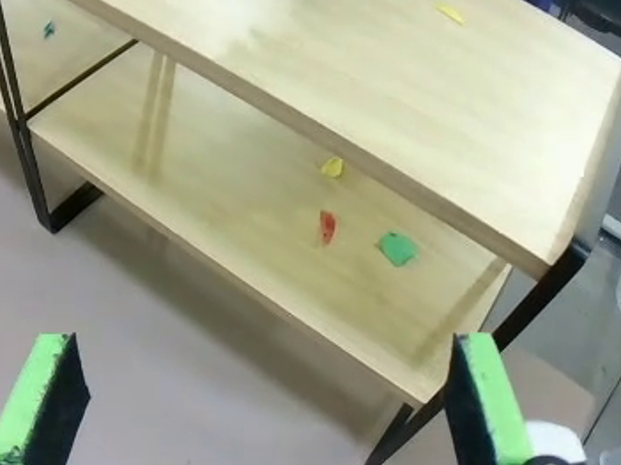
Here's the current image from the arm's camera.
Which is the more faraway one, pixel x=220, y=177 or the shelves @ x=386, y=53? Pixel x=220, y=177
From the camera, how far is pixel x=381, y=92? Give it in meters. 0.320 meters
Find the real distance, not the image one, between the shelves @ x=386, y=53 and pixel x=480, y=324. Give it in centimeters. 22.3 centimeters
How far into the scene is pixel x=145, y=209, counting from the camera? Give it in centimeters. 47.3 centimeters
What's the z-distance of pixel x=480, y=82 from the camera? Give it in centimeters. 33.9 centimeters
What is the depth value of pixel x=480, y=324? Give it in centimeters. 46.1 centimeters
